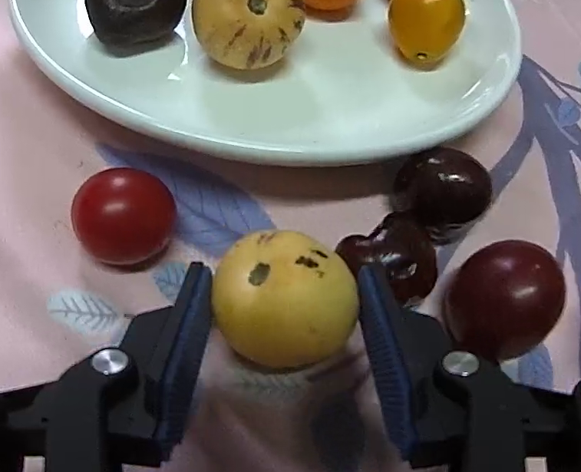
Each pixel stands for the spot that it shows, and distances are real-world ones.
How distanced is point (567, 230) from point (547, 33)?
0.159 m

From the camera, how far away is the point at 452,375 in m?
0.080

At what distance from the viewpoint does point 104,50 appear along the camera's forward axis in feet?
0.593

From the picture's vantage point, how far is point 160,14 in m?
0.173

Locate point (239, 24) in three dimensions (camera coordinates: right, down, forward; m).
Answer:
(-0.019, -0.078, 0.163)

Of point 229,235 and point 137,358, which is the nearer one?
point 137,358

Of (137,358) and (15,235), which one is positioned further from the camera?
(15,235)

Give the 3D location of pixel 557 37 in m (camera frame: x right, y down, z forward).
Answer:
(0.182, -0.126, 0.261)

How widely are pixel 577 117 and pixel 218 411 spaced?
23.5 centimetres

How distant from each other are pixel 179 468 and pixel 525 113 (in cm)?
22.1

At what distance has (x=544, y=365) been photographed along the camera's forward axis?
0.154 meters

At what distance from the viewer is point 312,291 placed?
113mm

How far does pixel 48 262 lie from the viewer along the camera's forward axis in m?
0.141

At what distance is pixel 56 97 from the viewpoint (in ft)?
0.558

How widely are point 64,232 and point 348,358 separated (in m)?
0.101

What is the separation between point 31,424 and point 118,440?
1.7 cm

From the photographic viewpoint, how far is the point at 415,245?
14.6 cm

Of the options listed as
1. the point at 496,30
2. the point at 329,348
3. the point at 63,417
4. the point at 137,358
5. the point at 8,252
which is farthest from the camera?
the point at 496,30

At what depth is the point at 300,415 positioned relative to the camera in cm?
13.3

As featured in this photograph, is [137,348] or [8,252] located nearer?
[137,348]

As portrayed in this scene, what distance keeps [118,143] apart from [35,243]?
1.95 inches

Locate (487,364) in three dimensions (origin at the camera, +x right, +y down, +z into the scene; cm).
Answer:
(3.7, 2.6, 8.2)

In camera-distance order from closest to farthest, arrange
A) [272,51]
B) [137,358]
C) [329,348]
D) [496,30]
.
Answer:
[137,358] < [329,348] < [272,51] < [496,30]
